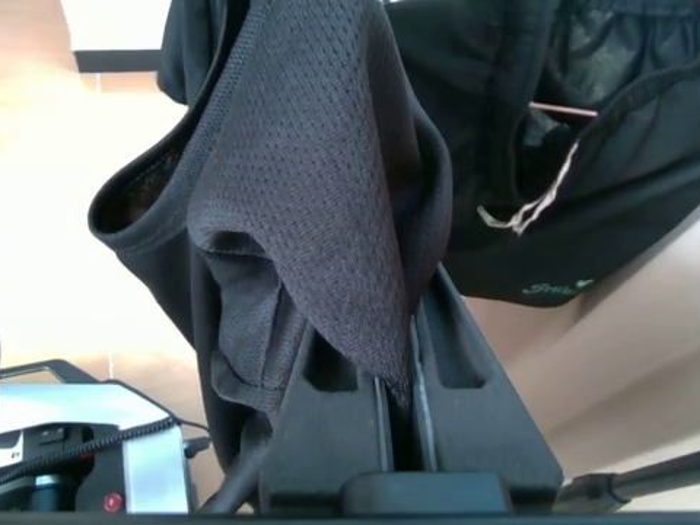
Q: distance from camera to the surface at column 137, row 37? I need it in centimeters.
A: 155.4 cm
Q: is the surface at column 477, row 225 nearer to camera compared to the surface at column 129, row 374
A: Yep
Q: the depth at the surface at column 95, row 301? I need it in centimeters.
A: 118.3 cm
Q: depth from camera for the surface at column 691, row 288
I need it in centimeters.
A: 55.8 cm
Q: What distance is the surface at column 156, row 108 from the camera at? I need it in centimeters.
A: 155.3 cm
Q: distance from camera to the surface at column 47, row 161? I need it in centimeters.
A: 137.7 cm
